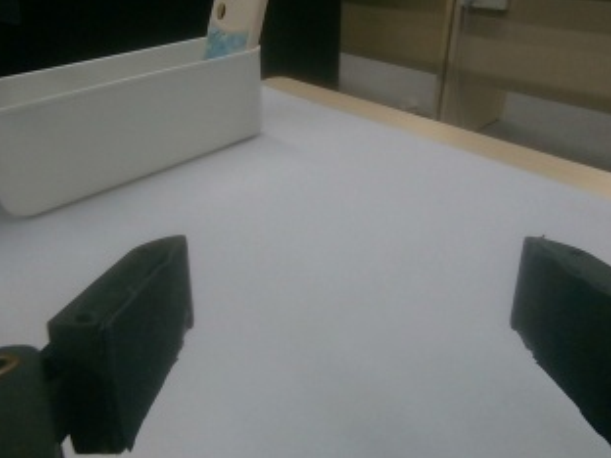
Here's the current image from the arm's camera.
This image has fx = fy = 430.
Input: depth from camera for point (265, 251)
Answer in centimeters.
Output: 31.9
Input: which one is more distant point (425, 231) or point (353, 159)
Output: point (353, 159)
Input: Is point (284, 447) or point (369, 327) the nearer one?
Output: point (284, 447)
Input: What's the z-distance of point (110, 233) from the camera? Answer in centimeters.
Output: 34.5
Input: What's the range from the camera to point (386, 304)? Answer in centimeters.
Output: 26.9
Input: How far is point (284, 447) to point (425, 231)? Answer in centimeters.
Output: 19.5
